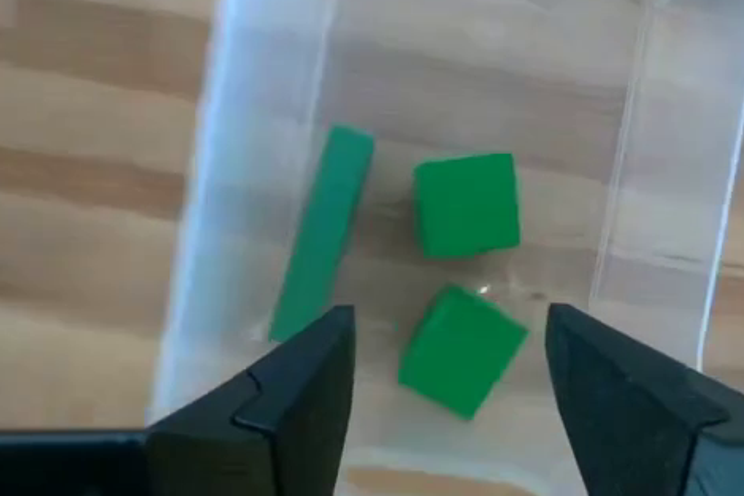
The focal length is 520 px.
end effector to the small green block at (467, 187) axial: 6 cm.
